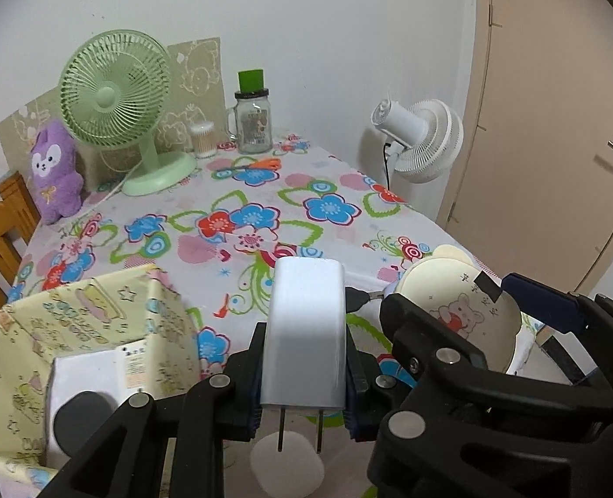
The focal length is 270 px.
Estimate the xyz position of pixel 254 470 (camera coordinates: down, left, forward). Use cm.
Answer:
(16.2, 3.7, 14.6)

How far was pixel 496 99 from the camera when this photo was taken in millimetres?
785

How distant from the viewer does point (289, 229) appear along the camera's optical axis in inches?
13.95

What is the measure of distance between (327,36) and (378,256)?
647mm

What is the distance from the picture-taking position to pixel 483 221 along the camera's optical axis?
1.097 meters

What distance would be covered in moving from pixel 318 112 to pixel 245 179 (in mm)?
398

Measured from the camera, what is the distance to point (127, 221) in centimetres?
37.8

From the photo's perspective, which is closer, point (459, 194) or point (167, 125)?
point (167, 125)

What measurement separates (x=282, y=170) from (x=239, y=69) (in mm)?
315

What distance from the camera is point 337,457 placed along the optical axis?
15.5cm

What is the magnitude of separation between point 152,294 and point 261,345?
102 millimetres

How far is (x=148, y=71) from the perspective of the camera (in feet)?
0.949

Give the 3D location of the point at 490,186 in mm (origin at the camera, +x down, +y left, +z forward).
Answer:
(-293, -835, 991)

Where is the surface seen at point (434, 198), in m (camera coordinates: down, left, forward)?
(-0.267, -0.664, 1.274)

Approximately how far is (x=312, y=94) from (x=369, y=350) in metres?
0.690

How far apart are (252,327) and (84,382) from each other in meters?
0.189

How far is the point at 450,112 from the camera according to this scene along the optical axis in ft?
2.051

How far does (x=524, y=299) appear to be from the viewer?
111mm

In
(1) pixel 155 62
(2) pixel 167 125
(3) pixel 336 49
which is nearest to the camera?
(1) pixel 155 62

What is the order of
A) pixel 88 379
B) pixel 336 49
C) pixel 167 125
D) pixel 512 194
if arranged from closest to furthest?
pixel 88 379, pixel 167 125, pixel 336 49, pixel 512 194

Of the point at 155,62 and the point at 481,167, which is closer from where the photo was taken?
the point at 155,62

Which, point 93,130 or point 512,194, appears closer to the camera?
point 93,130

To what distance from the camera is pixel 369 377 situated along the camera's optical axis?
7.6cm
